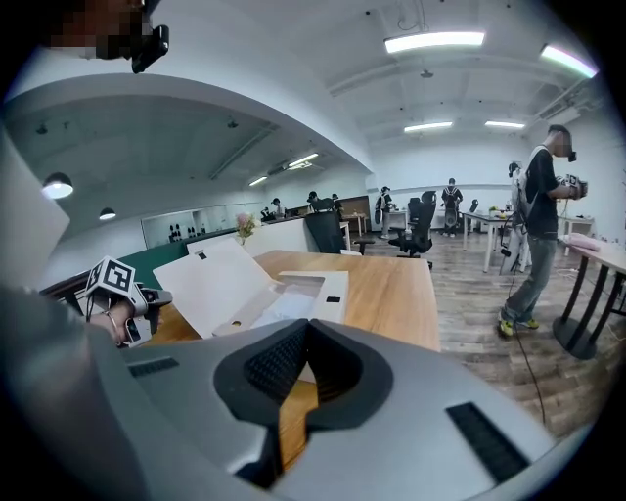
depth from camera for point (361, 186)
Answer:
4.73 m
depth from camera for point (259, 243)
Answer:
1.04 m
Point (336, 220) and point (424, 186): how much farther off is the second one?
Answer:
1.98 m
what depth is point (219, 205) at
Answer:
5.59 m
